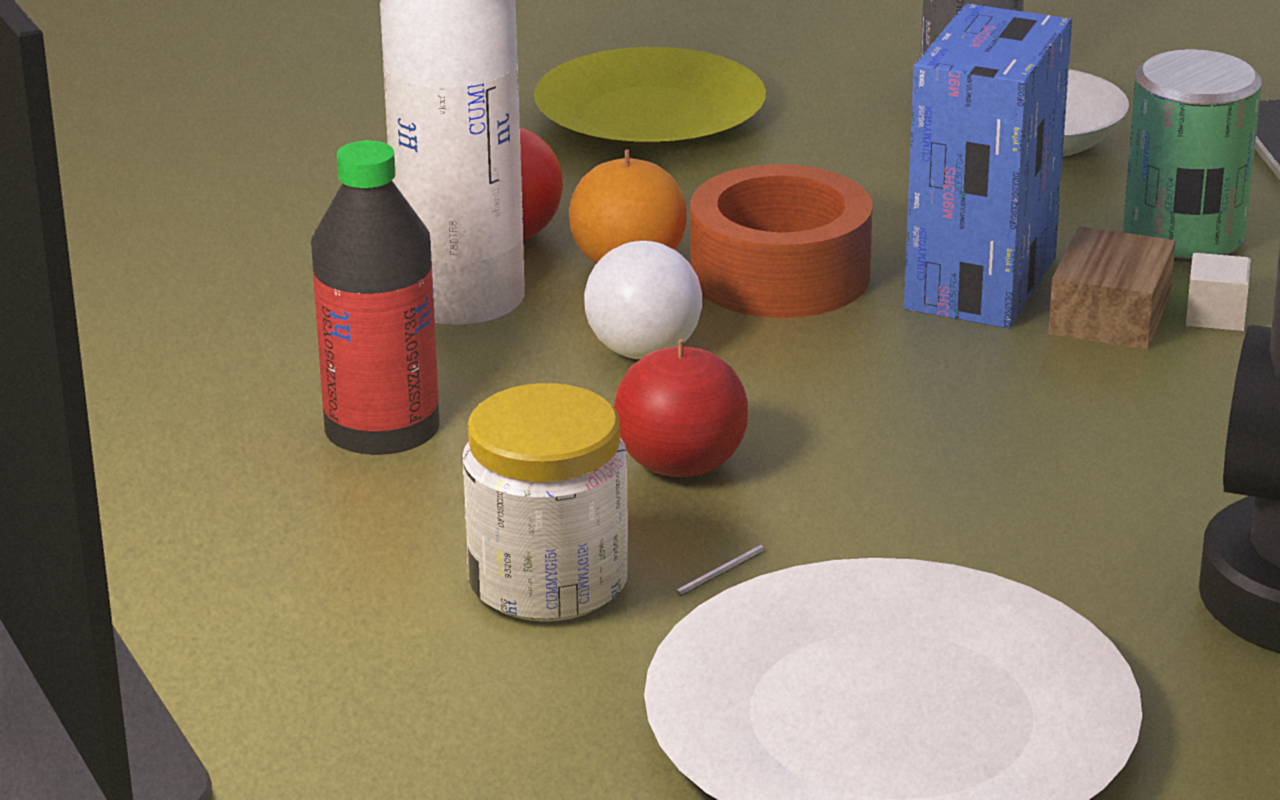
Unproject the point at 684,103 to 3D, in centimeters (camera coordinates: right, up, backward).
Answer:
(3.0, 19.9, -197.8)

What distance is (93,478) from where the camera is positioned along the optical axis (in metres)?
1.038

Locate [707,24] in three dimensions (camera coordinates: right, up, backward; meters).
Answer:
(0.048, 0.268, -2.106)

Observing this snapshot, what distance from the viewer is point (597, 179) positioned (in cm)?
174.8

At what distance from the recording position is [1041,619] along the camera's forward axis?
1.429 m

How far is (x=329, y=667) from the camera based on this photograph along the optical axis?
4.663 ft

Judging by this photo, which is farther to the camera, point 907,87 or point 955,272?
point 907,87

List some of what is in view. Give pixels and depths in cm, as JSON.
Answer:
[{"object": "block", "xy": [1111, 287], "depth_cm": 167.6}]

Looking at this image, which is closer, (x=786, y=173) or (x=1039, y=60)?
(x=1039, y=60)

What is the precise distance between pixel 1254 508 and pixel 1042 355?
266 mm

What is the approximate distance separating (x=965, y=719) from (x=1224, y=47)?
2.738ft

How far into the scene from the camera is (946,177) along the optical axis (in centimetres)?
167.9

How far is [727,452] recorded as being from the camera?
155.0 centimetres

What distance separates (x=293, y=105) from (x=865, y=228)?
18.13 inches

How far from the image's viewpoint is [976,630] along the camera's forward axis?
143.0 centimetres

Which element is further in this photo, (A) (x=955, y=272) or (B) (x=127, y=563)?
(A) (x=955, y=272)

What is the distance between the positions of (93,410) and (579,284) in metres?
0.304

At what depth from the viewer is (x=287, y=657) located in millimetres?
1429
